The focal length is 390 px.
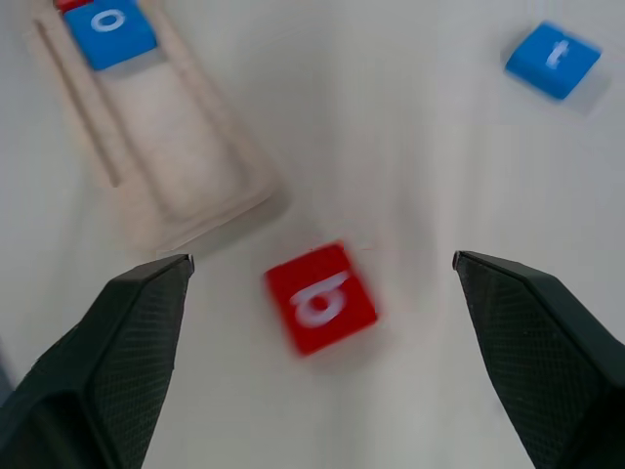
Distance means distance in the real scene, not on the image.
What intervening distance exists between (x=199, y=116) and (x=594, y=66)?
20.1cm

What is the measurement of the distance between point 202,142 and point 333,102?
0.064 m

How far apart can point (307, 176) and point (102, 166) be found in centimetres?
8.8

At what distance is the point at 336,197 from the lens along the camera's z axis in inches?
6.49

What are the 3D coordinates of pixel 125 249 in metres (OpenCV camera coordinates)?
(-0.072, 0.006, 0.151)

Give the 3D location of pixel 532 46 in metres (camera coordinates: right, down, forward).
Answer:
(0.112, -0.094, 0.189)

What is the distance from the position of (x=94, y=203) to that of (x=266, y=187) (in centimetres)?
7.1

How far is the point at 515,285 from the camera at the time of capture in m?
0.077

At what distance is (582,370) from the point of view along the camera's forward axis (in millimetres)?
59

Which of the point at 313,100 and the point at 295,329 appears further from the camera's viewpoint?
the point at 313,100

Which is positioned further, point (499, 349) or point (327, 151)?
point (327, 151)

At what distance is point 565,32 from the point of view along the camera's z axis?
0.194m

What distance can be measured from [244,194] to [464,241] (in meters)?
0.093

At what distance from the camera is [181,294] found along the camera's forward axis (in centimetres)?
9.7

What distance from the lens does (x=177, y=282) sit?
0.304 ft

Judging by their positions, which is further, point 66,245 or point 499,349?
point 66,245

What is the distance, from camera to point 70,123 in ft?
0.562

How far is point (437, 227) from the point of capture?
0.161 meters

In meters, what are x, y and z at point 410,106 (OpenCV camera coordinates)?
(0.050, -0.062, 0.185)

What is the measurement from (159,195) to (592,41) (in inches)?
9.19

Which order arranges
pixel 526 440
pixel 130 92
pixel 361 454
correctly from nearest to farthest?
pixel 526 440, pixel 361 454, pixel 130 92

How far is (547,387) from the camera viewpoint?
0.217 ft

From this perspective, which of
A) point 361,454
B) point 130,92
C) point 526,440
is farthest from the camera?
point 130,92
